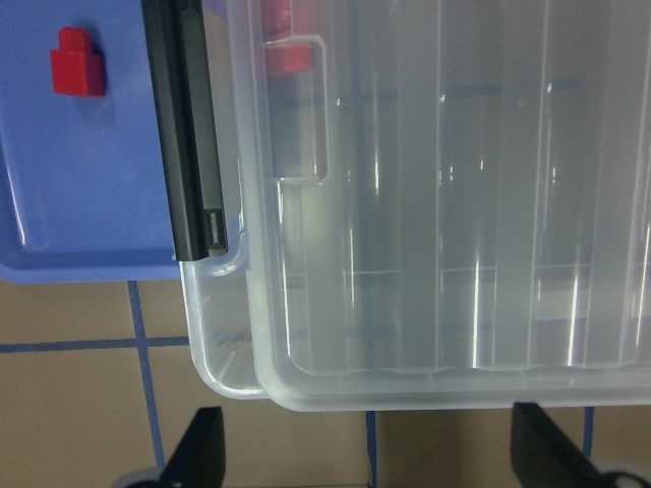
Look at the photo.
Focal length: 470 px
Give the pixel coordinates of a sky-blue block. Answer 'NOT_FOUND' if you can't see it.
NOT_FOUND
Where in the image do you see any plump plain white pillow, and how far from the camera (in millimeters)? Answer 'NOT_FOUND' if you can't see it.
NOT_FOUND
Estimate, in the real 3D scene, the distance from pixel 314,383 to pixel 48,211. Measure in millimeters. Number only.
321
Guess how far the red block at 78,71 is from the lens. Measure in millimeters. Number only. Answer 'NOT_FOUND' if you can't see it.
407
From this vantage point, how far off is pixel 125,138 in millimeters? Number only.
430
